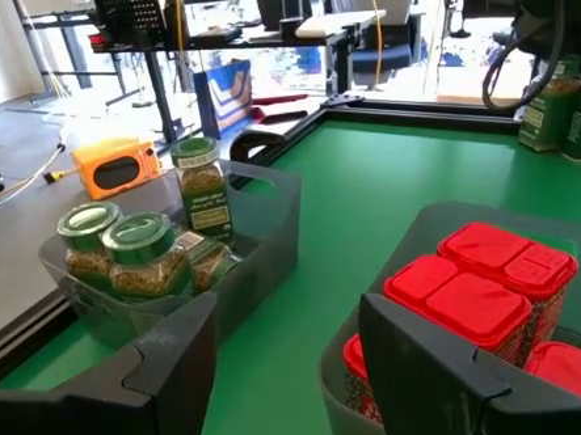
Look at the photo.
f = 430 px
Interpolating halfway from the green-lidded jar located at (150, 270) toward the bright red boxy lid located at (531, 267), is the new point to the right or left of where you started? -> right
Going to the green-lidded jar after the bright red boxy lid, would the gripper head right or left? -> left
